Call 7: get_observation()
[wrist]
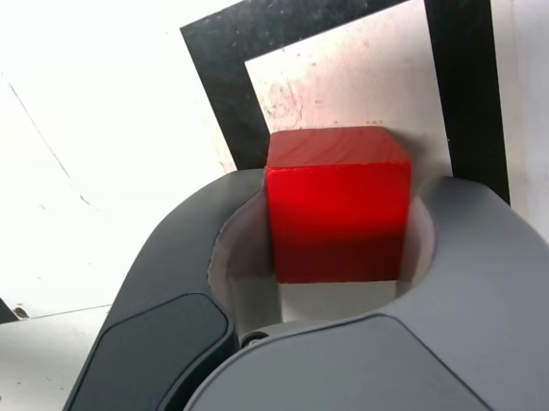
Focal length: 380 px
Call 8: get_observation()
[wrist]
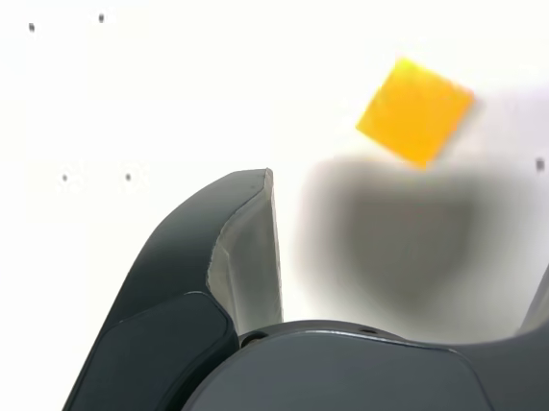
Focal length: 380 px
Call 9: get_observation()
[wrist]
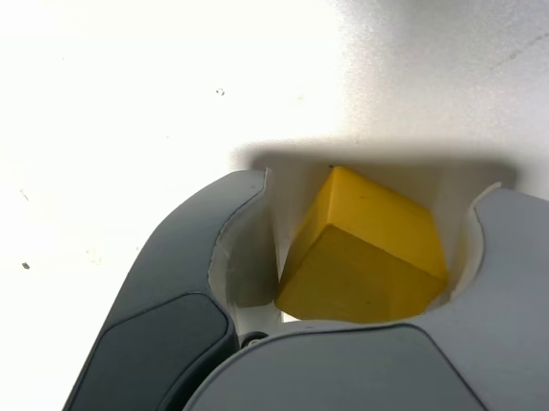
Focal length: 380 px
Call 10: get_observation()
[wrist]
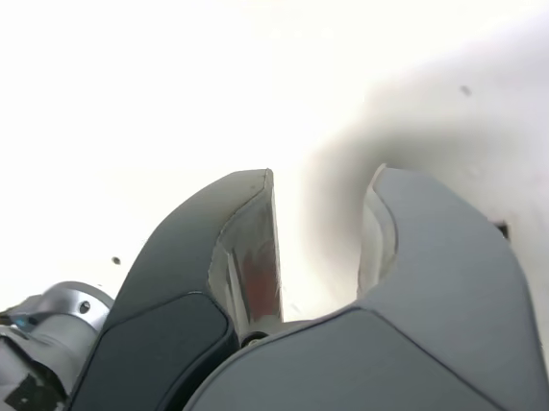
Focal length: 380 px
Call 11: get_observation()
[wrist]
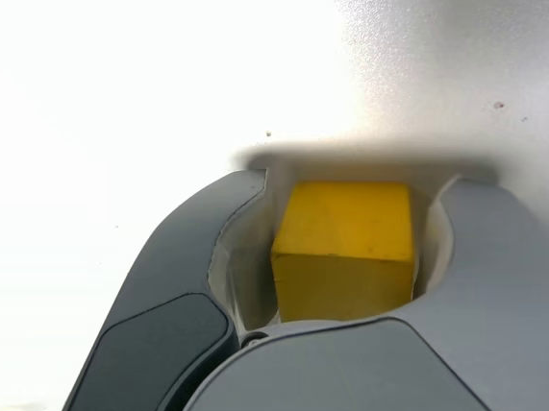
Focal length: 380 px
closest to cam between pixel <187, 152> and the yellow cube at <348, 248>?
yellow cube at <348, 248>
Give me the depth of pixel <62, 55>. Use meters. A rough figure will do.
0.13
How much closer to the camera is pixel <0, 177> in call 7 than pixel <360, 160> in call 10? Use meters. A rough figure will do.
0.09
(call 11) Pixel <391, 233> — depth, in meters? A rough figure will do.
0.11
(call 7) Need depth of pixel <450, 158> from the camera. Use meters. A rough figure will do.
0.14
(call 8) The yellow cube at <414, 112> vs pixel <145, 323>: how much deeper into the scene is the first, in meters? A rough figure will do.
0.11
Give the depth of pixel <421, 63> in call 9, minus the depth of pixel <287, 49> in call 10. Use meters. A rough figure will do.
-0.13
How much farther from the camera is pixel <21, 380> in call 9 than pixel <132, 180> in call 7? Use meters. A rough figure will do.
0.12
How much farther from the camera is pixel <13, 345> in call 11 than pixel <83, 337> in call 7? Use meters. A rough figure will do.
0.06
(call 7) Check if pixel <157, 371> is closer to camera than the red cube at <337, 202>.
yes
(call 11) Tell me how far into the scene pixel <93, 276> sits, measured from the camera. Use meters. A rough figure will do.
0.21
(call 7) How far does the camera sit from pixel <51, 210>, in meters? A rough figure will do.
0.18
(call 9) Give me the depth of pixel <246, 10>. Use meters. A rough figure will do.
0.12
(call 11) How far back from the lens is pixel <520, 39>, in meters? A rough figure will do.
0.10
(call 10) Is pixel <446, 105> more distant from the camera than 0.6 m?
no
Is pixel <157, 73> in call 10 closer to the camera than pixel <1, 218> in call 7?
no
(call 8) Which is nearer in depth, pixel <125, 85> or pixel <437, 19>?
pixel <437, 19>
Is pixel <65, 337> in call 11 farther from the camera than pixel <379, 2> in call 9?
yes
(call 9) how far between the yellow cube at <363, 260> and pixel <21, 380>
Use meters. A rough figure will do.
0.31
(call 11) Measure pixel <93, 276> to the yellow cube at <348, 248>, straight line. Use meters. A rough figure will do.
0.16
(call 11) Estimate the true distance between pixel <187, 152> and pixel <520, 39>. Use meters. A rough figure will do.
0.11
